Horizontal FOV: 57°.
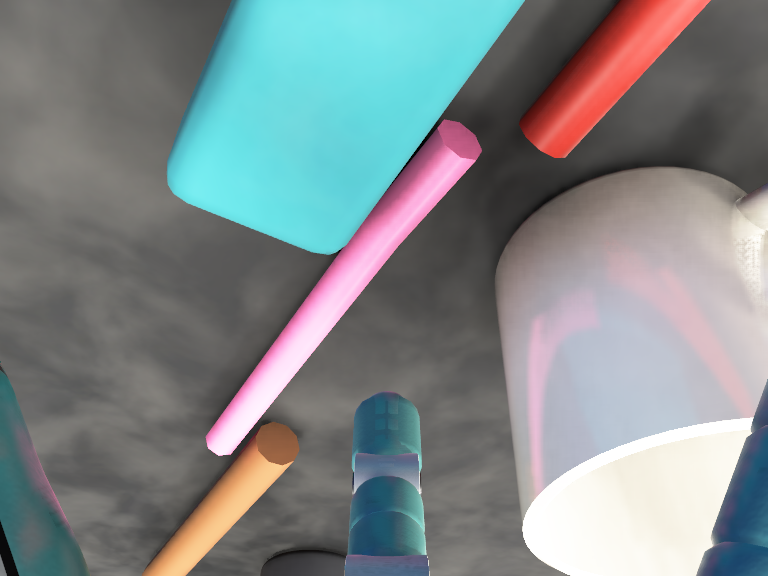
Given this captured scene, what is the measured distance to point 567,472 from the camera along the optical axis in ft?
0.512

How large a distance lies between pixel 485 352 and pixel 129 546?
0.832 ft

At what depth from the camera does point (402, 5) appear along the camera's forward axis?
0.134 meters

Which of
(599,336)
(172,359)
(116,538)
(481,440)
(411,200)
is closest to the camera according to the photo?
(599,336)

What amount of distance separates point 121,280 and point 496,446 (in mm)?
177

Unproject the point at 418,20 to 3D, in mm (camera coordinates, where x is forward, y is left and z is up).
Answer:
(136, -7, 52)

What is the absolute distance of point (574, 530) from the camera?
0.204 m

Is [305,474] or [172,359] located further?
[305,474]

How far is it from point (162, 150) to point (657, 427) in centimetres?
14.8

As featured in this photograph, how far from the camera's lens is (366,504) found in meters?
0.138

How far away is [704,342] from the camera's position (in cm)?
15.5

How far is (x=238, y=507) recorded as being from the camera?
0.318 m

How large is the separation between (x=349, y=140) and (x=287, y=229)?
31 mm

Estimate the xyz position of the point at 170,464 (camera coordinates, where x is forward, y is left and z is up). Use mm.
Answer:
(329, 100, -83)

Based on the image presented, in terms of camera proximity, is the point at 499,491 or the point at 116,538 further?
the point at 116,538

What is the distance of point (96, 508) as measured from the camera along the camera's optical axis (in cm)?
36.2

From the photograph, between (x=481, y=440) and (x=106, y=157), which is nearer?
(x=106, y=157)

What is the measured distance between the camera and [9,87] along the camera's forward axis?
18.5 centimetres

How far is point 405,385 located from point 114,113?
0.151 meters

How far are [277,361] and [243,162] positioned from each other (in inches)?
4.16

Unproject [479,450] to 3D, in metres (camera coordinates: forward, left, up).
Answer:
(0.320, -0.043, -0.074)

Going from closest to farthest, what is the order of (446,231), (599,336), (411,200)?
(599,336), (411,200), (446,231)

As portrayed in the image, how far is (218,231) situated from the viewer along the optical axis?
22.2 centimetres
